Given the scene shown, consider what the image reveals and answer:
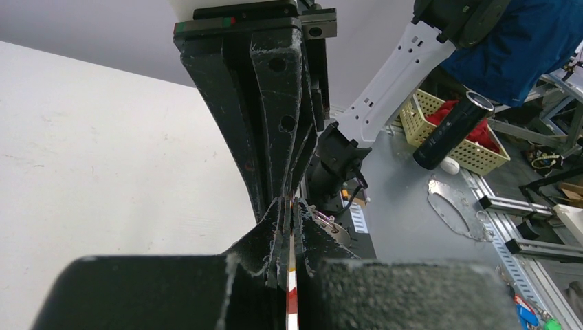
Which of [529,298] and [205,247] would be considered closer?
[205,247]

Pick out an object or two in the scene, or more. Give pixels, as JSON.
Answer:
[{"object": "silver key", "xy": [332, 228]}]

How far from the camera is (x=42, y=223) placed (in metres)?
0.384

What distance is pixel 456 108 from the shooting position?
2.308 feet

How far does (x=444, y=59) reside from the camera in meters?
0.416

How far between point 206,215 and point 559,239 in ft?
3.016

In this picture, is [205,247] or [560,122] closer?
[205,247]

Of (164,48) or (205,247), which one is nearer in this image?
(205,247)

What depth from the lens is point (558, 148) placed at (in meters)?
3.320

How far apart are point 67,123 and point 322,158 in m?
0.443

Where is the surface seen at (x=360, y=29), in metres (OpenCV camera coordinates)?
(0.157, -0.333, 0.714)

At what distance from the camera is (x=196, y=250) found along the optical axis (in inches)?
17.03

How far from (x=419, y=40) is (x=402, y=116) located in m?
0.530

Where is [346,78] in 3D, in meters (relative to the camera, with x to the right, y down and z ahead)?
(0.138, -0.241, 0.807)

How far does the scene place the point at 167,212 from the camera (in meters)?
0.456

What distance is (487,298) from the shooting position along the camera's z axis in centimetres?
3.1

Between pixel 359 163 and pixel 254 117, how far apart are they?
1.333 ft

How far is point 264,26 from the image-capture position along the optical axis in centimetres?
13.1
